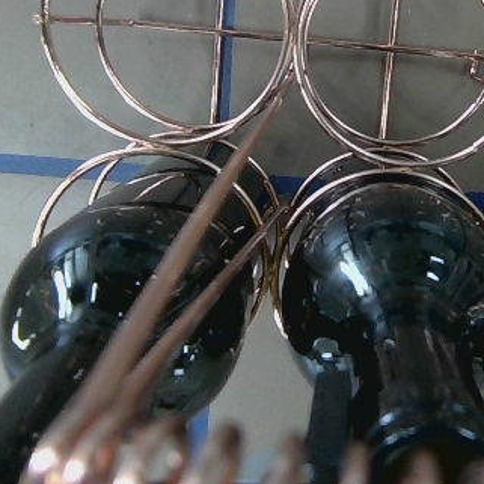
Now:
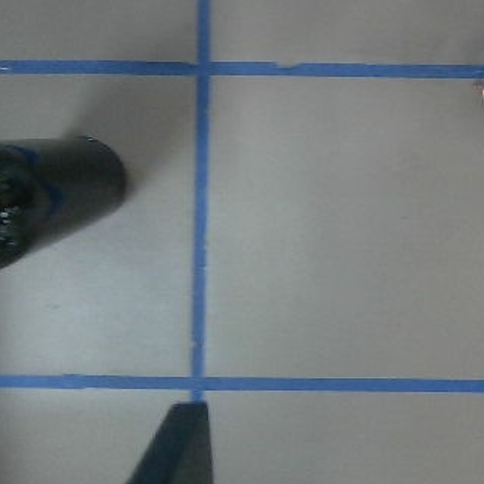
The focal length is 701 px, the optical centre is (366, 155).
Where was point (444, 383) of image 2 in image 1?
out of view
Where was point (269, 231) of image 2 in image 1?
out of view
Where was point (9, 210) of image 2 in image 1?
out of view
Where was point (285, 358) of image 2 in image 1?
out of view
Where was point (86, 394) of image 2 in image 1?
out of view
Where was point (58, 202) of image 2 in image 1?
out of view
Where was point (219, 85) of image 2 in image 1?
out of view
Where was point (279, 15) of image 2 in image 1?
out of view
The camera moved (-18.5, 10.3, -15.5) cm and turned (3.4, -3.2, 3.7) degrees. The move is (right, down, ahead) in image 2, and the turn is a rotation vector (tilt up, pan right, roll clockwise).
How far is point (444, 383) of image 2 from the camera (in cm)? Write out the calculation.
In image 1: out of view, so can't triangulate
Estimated depth ≈ 54.3 cm
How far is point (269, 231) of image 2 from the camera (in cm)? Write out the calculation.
In image 1: out of view, so can't triangulate
Estimated depth ≈ 53.1 cm
